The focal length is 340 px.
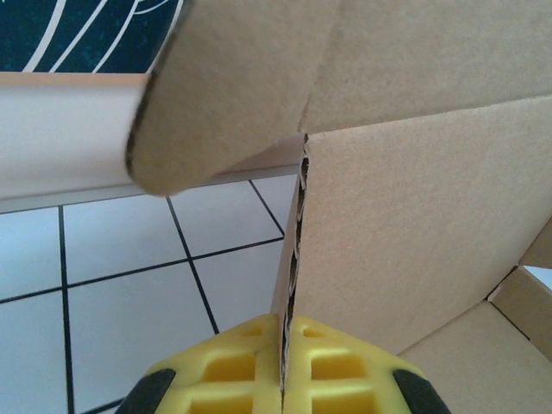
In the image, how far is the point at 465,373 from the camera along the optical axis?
271mm

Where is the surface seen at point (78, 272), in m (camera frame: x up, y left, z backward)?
(-0.052, 0.161, -0.278)

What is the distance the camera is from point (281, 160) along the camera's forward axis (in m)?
0.455

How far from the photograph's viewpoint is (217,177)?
1.337ft

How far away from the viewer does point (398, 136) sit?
97 millimetres

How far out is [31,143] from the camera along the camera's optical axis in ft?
1.044

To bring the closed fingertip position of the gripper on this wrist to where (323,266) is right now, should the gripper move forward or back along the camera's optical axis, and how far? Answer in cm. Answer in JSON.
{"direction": "forward", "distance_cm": 2.4}

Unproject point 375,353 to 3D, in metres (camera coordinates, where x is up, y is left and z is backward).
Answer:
(-0.030, -0.021, -0.070)

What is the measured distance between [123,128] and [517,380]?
42.2 cm

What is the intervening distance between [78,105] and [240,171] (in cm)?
18.4

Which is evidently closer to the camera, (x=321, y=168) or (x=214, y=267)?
(x=321, y=168)

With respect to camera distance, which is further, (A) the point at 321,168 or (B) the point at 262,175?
(B) the point at 262,175

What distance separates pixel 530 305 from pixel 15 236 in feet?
1.485

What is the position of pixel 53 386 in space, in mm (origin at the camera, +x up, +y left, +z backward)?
(-113, 141, -214)

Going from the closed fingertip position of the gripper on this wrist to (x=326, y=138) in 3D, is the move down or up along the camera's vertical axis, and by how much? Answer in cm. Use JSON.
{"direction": "up", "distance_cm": 5.1}

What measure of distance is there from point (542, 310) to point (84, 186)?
44.7 centimetres

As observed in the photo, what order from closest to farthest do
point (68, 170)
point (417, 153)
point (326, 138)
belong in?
1. point (326, 138)
2. point (417, 153)
3. point (68, 170)

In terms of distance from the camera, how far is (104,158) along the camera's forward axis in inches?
14.14

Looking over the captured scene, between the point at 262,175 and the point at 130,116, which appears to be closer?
the point at 130,116

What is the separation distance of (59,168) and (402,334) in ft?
1.154

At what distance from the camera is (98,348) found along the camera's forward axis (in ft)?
0.777

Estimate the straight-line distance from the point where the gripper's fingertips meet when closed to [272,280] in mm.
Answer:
217

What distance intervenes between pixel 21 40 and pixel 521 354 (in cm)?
48.9

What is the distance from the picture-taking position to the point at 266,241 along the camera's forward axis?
344 millimetres

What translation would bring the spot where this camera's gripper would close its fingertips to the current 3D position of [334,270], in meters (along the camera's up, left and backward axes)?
(0.012, -0.020, -0.031)

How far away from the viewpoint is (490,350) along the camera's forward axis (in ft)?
0.949

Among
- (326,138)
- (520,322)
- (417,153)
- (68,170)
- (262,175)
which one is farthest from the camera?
(262,175)
